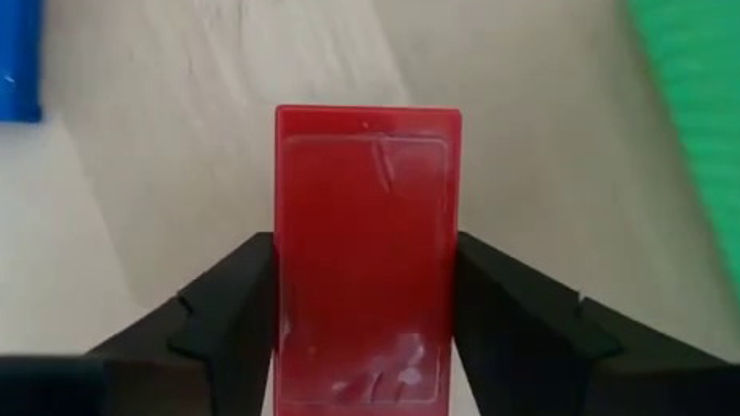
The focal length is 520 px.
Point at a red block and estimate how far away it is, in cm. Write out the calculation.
Position in the image: (364, 159)
Edge pixels: (278, 265), (453, 268)
Span in pixels = sqrt((453 - 278)**2 + (268 - 265)**2) = 175 px
Physical span ~ 3.1 cm
Depth = focal length * physical span / span in pixels = 520 * 3.1 / 175 = 9.2 cm
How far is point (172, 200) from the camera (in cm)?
14.8
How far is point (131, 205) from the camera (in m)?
0.148
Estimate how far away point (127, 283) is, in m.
0.148
